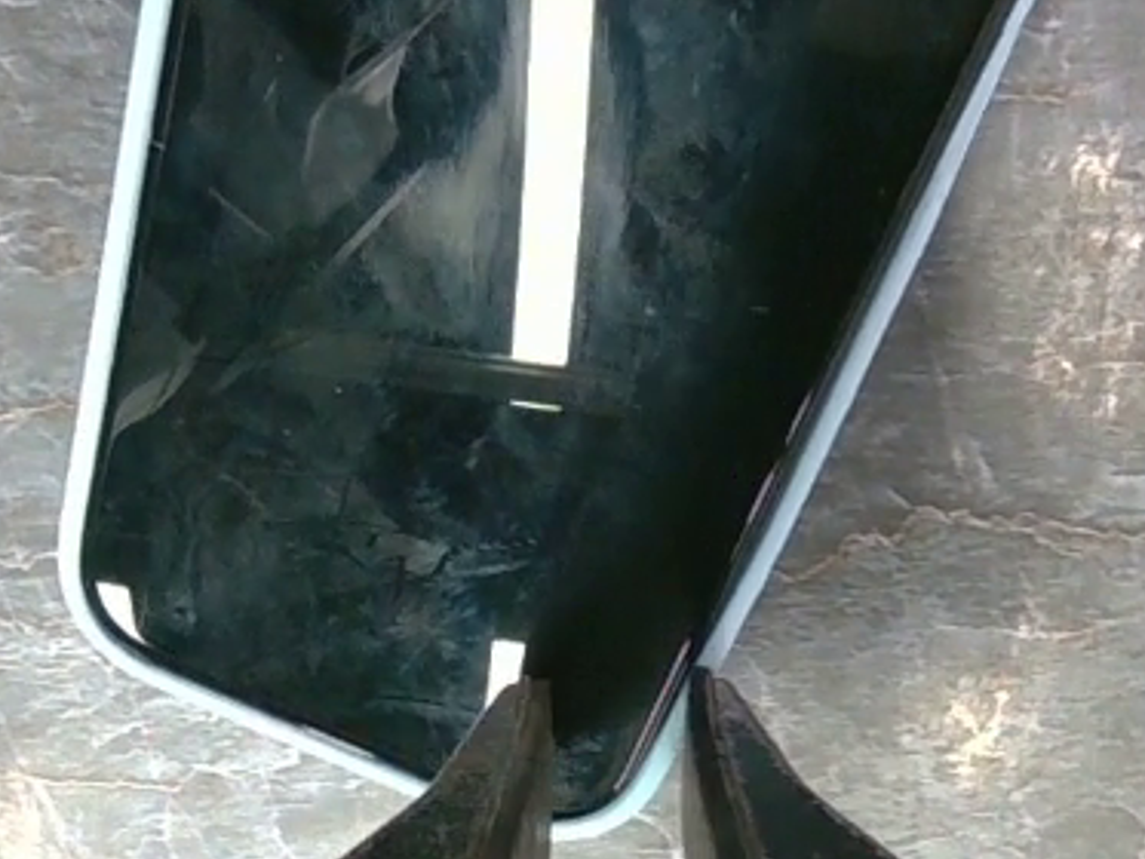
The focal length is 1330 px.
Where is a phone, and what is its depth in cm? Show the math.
Pixel: (569, 59)
Edges: (111, 205), (883, 334)
Size in the image = √((883 - 111)² + (334 - 205)²) = 783 px
Physical size ≈ 8.6 cm
Depth = focal length · physical size / size in the image = 1330 · 8.6 / 783 = 14.6 cm
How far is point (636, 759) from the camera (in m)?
0.16
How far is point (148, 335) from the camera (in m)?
0.15
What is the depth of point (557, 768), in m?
0.16
